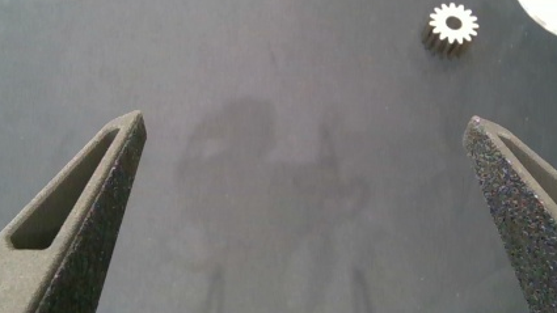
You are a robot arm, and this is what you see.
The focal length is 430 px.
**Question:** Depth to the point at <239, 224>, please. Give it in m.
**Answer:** Approximately 0.338 m

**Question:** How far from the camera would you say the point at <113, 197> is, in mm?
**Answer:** Approximately 99 mm

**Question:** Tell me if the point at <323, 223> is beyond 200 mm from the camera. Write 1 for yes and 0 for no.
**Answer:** 1

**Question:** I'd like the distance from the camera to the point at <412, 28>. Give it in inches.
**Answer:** Approximately 15.7 in

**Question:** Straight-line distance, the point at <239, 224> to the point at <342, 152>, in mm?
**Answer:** Approximately 104 mm

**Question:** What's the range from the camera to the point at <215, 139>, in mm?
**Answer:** Approximately 361 mm

